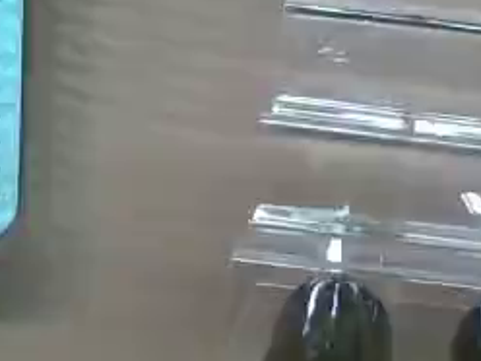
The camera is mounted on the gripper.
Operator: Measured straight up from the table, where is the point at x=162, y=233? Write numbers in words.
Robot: Zero centimetres.
